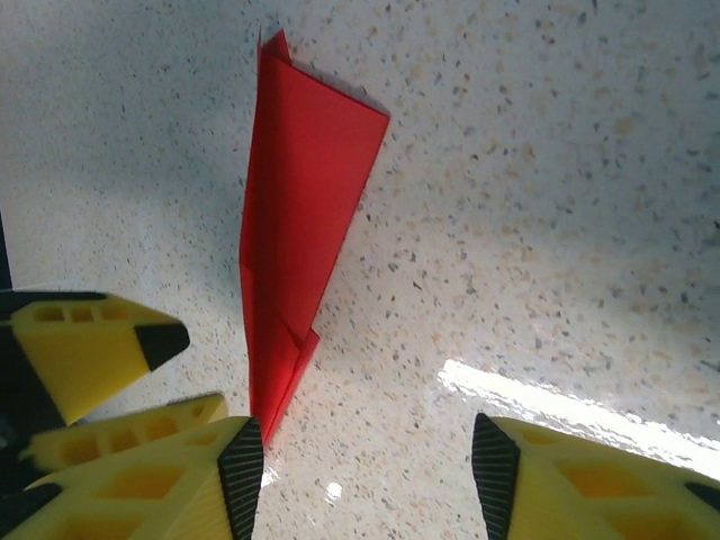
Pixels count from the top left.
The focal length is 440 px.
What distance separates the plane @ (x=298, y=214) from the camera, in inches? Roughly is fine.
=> 7 inches
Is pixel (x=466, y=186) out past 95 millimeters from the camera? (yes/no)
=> yes
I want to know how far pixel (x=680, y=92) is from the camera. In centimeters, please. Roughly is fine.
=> 10 centimeters
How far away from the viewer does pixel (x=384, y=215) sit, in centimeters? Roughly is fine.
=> 16 centimeters
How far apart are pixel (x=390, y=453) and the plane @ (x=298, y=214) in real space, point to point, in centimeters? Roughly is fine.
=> 11 centimeters
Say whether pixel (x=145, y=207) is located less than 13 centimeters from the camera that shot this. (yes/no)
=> no
